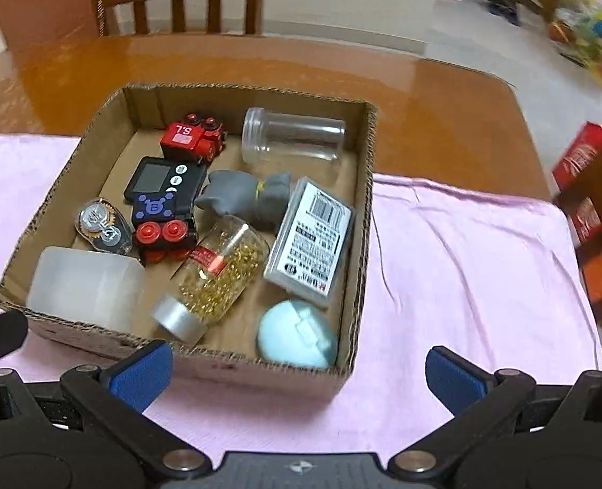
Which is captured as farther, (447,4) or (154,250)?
(447,4)

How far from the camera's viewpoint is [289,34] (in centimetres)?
197.8

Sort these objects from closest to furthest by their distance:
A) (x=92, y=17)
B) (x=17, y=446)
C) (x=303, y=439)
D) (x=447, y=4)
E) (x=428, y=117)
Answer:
1. (x=17, y=446)
2. (x=303, y=439)
3. (x=428, y=117)
4. (x=92, y=17)
5. (x=447, y=4)

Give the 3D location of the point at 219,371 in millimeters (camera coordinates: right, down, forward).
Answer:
(-51, 79, 233)

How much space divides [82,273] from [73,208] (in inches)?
3.27

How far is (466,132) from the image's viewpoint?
0.438m

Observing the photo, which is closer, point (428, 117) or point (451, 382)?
point (451, 382)

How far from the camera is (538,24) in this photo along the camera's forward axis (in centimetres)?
246.9

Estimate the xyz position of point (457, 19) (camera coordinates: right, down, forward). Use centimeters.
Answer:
(108.8, -158.5, 226.9)

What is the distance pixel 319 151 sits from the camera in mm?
348

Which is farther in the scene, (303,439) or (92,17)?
(92,17)

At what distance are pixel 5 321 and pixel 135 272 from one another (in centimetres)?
13.8

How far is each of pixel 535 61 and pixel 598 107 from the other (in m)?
0.527

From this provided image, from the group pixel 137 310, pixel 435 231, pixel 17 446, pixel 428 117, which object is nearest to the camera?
pixel 17 446

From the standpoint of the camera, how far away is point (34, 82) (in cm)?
47.4

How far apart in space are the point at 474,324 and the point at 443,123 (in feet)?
0.849

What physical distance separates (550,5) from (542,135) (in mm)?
2062

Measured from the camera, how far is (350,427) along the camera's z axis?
260 millimetres

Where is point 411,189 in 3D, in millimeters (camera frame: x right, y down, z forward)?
(109, -54, 375)

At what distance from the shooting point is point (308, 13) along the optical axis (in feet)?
6.070

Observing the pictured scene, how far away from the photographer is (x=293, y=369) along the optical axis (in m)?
0.205

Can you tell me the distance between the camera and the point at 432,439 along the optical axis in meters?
0.061

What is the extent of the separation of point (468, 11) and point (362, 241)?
303.0 centimetres
